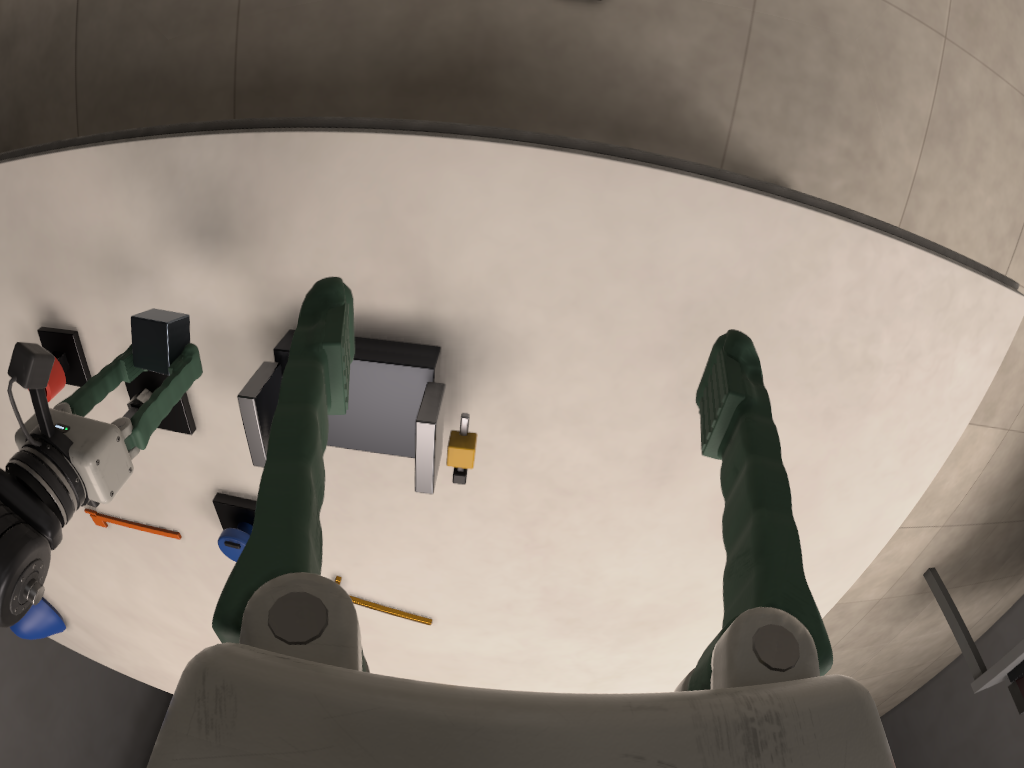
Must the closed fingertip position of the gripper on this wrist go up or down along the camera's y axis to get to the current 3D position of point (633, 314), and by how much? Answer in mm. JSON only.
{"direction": "up", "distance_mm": 54}

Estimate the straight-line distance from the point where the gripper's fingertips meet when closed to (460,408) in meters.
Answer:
0.395

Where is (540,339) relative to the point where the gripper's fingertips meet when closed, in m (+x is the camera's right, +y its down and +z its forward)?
(0.021, -0.030, 0.338)

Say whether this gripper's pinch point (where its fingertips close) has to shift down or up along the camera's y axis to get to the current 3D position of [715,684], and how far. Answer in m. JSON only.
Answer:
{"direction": "down", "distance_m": 0.064}

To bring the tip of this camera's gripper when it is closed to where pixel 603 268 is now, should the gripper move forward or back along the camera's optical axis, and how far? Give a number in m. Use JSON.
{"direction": "forward", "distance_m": 0.294}

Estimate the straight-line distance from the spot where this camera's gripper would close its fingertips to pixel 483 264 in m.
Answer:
0.313

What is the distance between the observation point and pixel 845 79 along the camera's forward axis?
2.988 feet

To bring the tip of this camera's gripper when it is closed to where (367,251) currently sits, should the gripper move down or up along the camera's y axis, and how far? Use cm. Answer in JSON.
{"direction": "up", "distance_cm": 11.2}

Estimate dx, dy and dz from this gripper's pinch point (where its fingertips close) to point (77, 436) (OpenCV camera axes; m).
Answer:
(-0.317, 0.053, 0.093)

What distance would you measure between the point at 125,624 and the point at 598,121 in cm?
178.1

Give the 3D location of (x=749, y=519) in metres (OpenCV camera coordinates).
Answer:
(0.055, 0.031, 0.105)

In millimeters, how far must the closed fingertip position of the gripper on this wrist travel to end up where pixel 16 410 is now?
326

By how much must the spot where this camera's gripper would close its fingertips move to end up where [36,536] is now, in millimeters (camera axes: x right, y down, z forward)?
(-307, 111, 34)

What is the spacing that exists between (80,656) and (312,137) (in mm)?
3554

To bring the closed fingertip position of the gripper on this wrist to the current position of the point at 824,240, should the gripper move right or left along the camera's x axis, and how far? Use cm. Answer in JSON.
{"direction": "right", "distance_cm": 31.1}

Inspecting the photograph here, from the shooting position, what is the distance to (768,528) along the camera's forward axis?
0.316 ft

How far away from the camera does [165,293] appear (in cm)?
48.9

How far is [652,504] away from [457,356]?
326mm

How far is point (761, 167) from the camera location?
1.064m

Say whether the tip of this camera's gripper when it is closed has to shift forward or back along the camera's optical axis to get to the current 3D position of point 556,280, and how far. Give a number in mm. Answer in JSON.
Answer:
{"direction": "forward", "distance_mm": 302}
